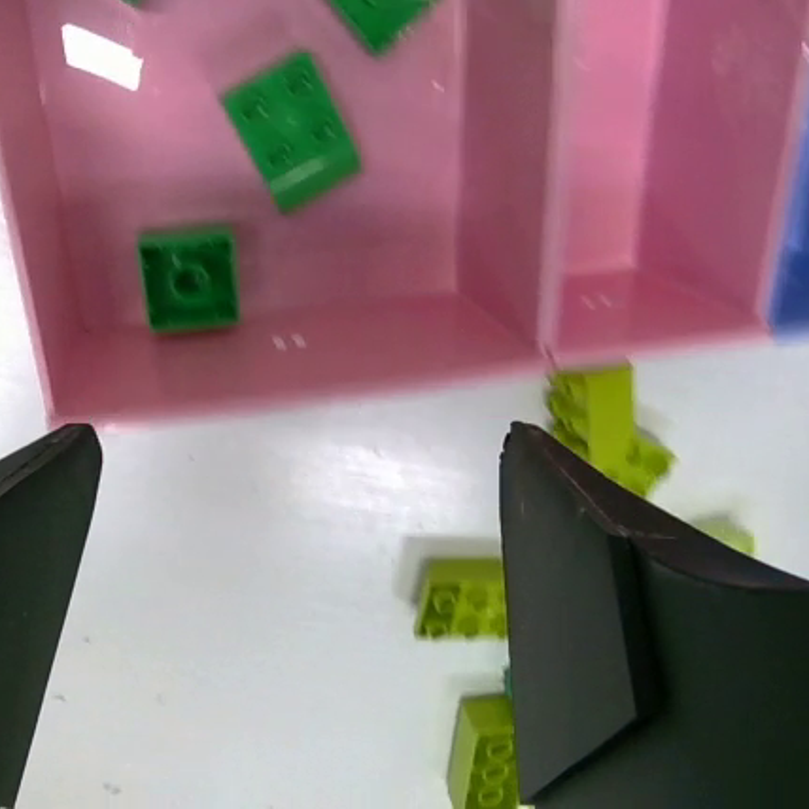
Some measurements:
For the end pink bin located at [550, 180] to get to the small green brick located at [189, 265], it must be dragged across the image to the left.
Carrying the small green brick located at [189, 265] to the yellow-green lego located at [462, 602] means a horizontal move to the right in the frame.
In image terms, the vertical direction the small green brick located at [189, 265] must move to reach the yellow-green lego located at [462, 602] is down.
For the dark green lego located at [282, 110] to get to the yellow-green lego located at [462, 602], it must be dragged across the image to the right.
